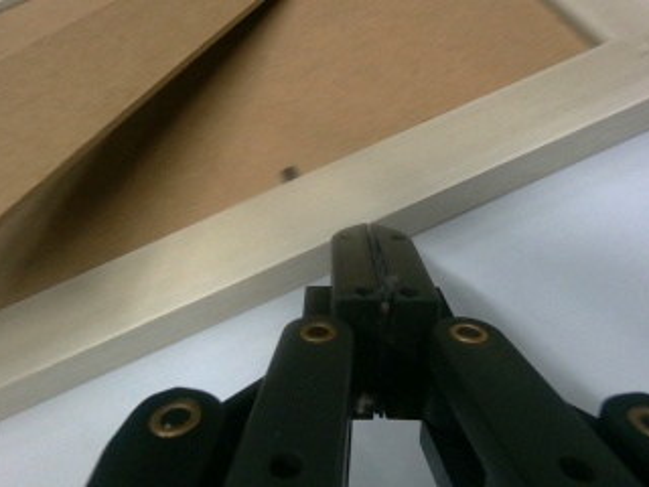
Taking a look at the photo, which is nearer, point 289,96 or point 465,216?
point 465,216

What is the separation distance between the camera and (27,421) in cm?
15.3

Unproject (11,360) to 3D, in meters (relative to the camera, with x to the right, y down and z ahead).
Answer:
(-0.102, 0.038, 0.142)

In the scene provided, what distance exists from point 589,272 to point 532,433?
0.12 m

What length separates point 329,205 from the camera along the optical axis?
154mm

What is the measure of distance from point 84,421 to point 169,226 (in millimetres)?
74

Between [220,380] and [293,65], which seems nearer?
[220,380]

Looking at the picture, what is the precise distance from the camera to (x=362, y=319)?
81 mm

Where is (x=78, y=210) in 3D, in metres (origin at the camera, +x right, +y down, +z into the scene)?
(-0.105, -0.014, 0.187)

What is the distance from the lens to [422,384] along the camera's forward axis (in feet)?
0.27

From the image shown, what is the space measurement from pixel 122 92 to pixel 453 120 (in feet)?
0.41

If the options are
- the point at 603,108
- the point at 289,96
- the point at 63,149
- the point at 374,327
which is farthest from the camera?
the point at 289,96

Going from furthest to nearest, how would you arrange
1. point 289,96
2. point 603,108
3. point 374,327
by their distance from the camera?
point 289,96 > point 603,108 > point 374,327

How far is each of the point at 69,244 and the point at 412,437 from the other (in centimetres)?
15.1

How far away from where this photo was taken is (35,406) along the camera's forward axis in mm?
157

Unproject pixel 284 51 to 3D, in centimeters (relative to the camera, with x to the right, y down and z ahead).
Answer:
(-1.9, -9.2, 21.1)

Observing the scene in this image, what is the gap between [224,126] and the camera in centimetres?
19.5

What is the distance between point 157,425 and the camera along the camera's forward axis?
0.06 meters

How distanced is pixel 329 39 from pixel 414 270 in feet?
0.53

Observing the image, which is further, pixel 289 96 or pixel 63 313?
pixel 289 96

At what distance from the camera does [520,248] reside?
15.4cm

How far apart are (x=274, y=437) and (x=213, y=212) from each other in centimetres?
13.3

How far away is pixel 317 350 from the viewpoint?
2.71 inches
